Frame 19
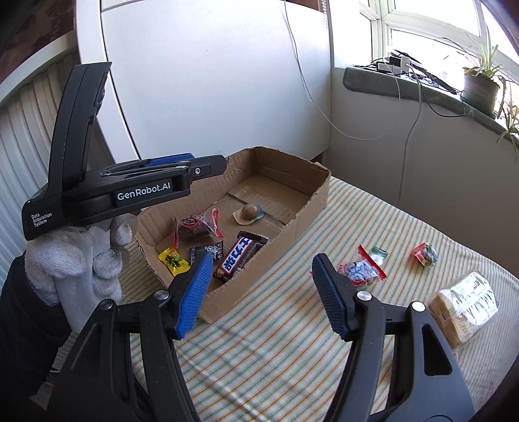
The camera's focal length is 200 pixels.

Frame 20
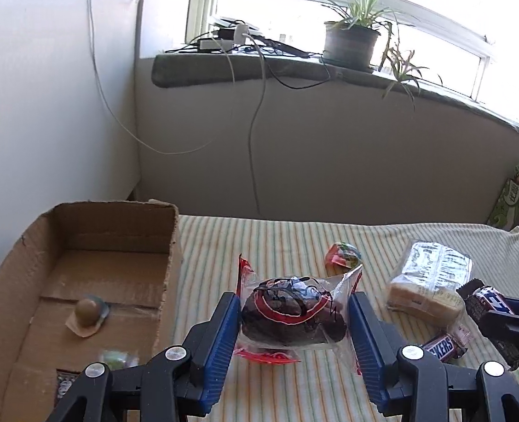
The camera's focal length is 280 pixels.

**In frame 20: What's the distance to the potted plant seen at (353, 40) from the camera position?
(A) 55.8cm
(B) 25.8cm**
A

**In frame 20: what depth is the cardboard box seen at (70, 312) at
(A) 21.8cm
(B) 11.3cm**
A

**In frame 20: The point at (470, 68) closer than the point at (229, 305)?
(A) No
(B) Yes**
A

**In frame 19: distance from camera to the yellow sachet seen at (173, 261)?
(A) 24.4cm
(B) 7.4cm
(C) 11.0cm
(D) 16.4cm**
A

